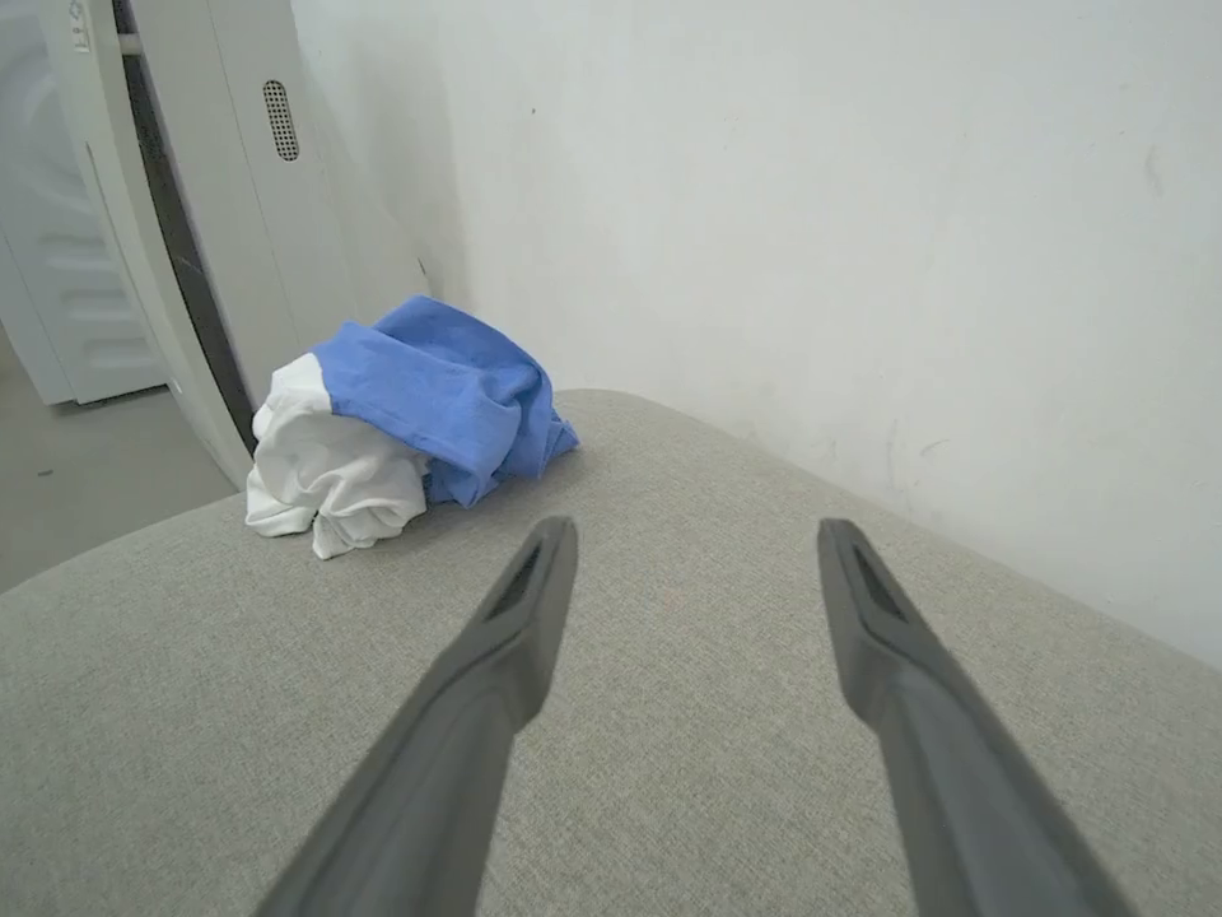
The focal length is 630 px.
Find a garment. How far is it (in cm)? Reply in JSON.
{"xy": [407, 415], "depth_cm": 33.2}
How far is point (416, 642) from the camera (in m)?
0.289
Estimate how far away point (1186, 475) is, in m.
0.418
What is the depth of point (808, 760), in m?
0.246
